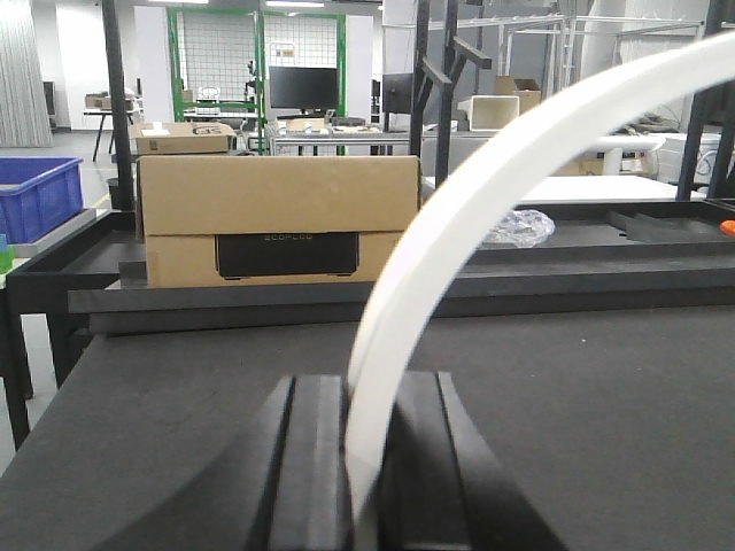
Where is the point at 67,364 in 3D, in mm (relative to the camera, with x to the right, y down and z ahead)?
(-647, 258, 1307)

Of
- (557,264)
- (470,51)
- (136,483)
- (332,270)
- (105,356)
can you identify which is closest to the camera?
(136,483)

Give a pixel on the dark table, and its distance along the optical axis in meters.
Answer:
(597, 402), 0.765 meters

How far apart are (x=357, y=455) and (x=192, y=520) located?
0.03 meters

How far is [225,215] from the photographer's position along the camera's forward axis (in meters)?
0.92

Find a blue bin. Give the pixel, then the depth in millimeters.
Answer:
(35, 195), 1422 millimeters

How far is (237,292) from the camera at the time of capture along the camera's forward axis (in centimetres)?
92.8

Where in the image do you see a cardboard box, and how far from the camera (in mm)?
[277, 219], 937 mm

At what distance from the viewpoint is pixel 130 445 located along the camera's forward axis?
666mm

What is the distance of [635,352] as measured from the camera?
35.31 inches

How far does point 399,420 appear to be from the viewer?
92 mm

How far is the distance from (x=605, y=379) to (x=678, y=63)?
0.82m

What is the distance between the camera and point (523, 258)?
126.0cm

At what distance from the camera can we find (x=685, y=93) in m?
0.09

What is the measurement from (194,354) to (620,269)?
2.932 ft

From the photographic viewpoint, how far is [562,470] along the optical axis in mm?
634

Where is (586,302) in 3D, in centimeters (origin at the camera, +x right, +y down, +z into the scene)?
(42.1, 9.4, 103.8)

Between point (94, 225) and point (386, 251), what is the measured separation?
1026 millimetres

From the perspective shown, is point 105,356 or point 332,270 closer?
point 105,356

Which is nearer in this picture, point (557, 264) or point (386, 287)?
point (386, 287)
